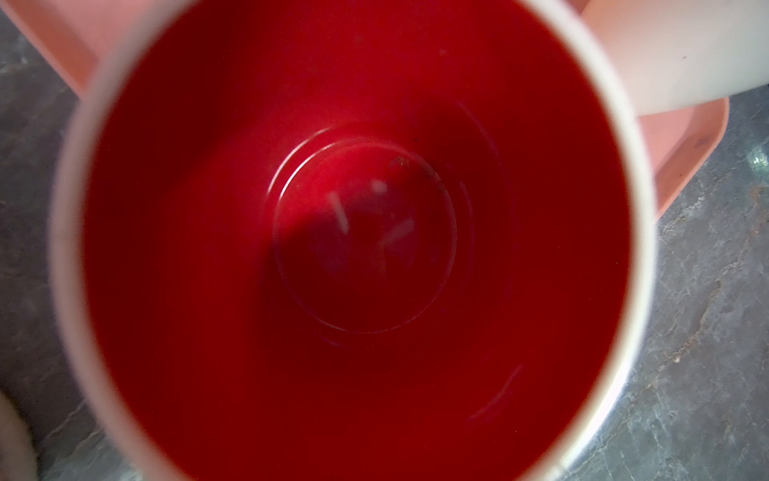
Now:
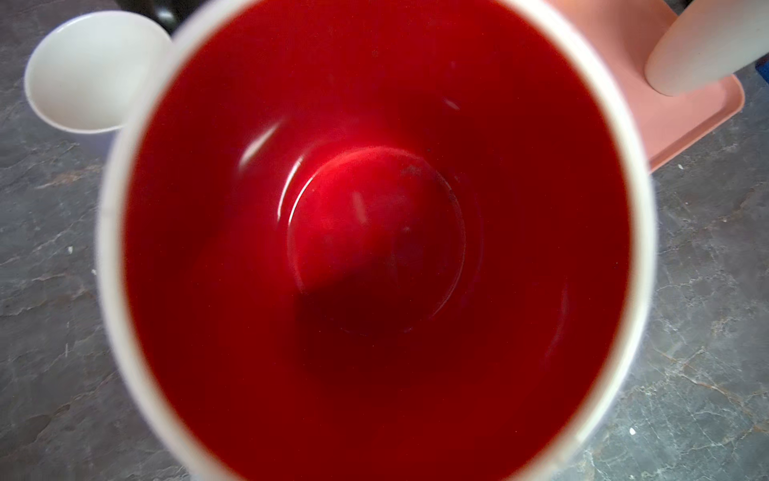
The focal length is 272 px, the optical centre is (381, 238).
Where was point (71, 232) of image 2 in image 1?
out of view
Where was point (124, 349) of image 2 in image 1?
moved
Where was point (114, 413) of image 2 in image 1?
out of view
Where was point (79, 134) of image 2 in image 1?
out of view
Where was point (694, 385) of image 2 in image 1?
out of view
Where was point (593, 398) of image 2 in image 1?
moved
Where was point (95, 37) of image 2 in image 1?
out of view
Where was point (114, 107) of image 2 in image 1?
out of view
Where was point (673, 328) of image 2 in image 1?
out of view
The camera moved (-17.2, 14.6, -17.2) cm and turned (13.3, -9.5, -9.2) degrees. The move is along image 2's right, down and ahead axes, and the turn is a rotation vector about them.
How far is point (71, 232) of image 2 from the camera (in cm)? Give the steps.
Match in image 1: out of view, so can't triangulate
Depth by eye: about 23.4 cm
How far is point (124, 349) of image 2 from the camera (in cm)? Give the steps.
Match in image 1: it moved, so can't triangulate
Depth by eye: about 4.1 cm
